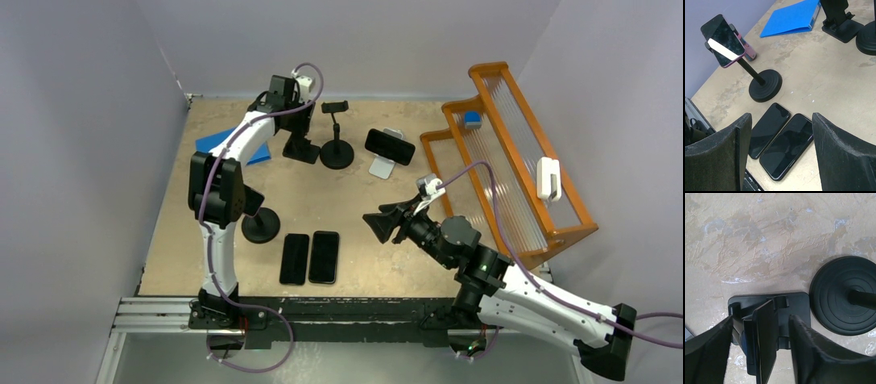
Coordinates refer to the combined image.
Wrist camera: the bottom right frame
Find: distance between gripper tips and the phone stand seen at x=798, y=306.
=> 0.101 m.
